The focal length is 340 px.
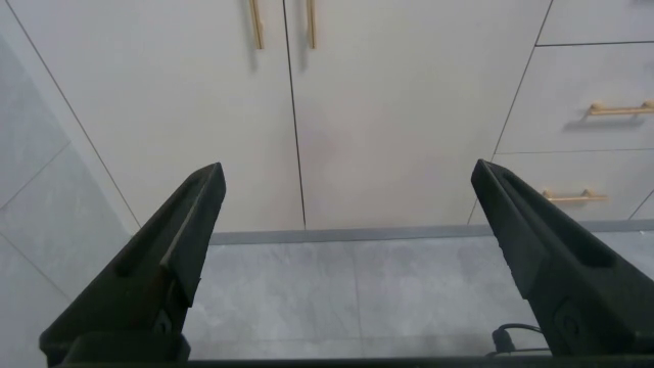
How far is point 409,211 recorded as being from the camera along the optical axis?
2.661 ft

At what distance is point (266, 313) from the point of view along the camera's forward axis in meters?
0.805

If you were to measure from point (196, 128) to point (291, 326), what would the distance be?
497mm

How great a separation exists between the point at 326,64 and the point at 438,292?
24.34 inches

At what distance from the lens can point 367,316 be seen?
795mm

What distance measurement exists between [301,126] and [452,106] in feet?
0.923

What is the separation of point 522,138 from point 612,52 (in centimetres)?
19.4

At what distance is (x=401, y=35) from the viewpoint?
20.41 inches

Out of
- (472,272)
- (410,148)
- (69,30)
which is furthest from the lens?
(472,272)

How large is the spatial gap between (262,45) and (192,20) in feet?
0.349

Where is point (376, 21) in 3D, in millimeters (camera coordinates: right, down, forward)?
(77, -250, 504)

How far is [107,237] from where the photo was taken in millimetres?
730

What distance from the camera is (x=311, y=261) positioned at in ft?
2.962

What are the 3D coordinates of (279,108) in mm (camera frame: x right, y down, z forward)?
(-84, -140, 601)

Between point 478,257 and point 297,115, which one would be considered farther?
point 478,257

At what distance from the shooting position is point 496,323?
2.554 feet

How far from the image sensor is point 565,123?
2.139 feet

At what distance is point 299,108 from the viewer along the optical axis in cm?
60.2

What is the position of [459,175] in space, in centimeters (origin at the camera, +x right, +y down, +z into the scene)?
(29.5, -2.4, 73.2)

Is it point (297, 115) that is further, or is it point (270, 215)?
point (270, 215)

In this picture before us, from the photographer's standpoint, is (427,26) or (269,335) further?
(269,335)

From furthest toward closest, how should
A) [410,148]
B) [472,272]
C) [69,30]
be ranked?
[472,272] → [410,148] → [69,30]

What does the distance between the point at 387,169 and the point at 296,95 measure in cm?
25.5
